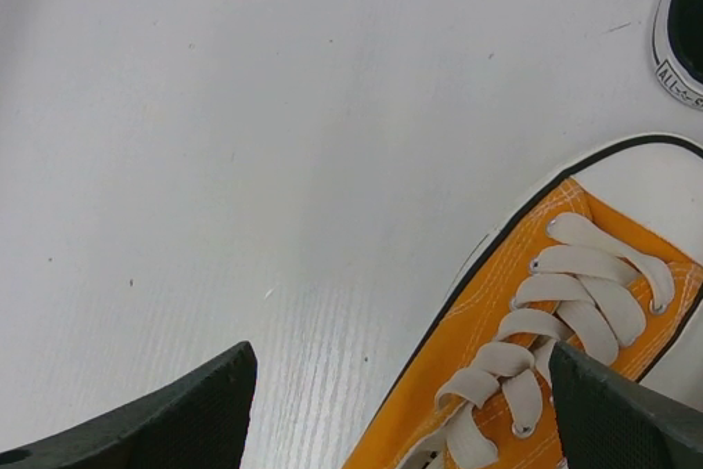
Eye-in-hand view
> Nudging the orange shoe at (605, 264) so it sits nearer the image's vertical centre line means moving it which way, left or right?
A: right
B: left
B
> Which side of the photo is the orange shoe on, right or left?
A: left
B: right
B
